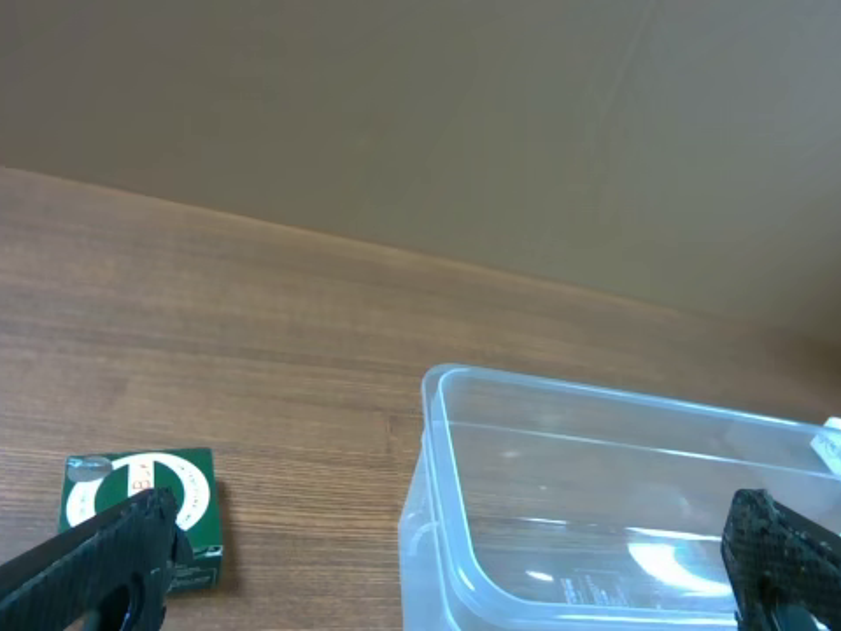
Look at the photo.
1. Euclidean distance, fingertips → the green box at column 106, row 475? Measure in centimeters.
22.7
2. How far away is the container at column 577, row 481 from the hand's fingertips? Measure in centimeters.
26.1
